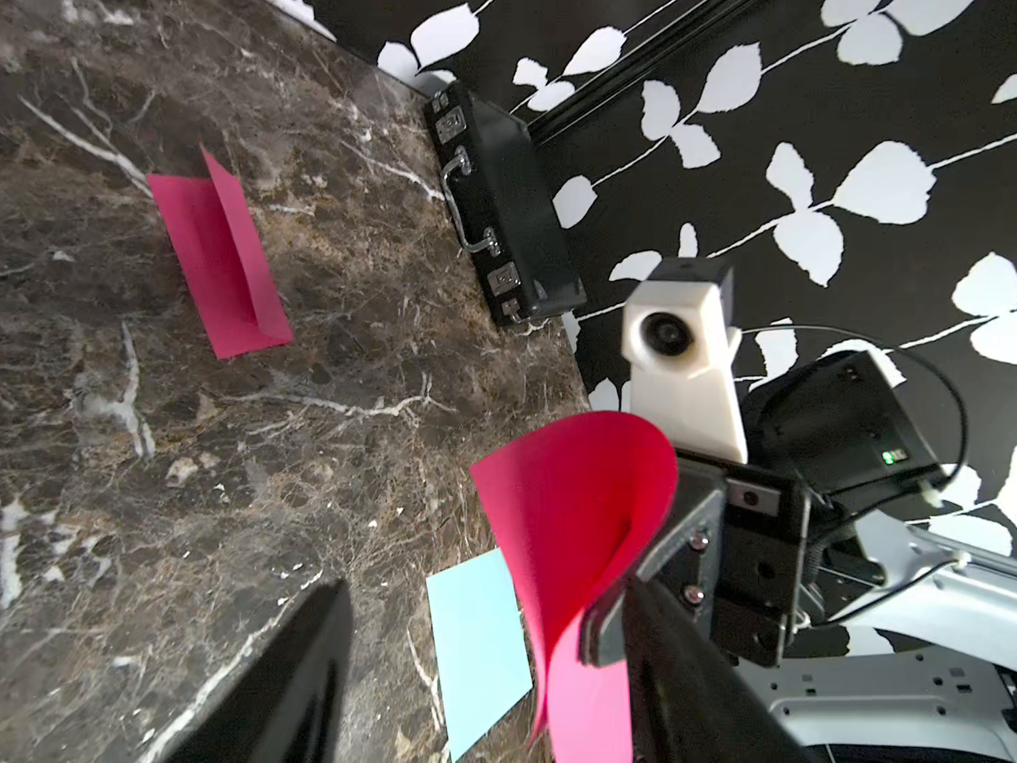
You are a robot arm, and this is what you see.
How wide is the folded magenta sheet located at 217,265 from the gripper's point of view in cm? About 5.5 centimetres
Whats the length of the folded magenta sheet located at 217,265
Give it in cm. About 11.7 centimetres
